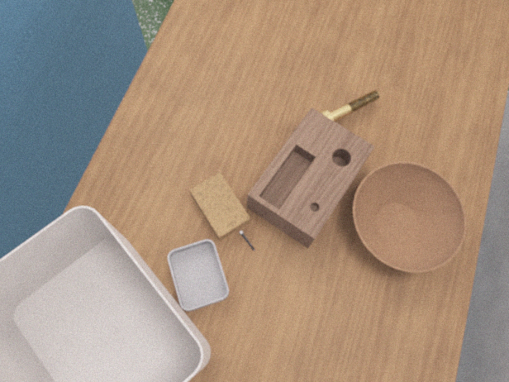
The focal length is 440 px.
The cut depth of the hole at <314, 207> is 11 millimeters.
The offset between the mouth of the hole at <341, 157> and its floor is 28 millimeters.
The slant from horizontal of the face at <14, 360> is 90°.
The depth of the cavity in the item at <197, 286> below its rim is 16 millimeters.
